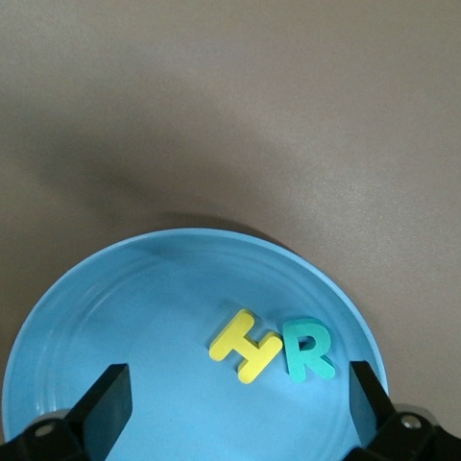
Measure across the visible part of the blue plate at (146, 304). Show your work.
Physical size ≈ 17.8 cm
Edge pixels: (14, 344), (376, 344)
Size in the image = 376 - 14 = 362 px
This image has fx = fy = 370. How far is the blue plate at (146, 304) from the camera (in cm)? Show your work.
Depth = focal length × physical size / size in the image = 370 × 17.8 / 362 = 18.2 cm
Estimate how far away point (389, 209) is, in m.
0.204
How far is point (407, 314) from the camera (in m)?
0.212
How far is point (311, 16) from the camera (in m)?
0.188
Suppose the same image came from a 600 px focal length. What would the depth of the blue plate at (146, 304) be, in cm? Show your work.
Depth = focal length × physical size / size in the image = 600 × 17.8 / 362 = 29.5 cm
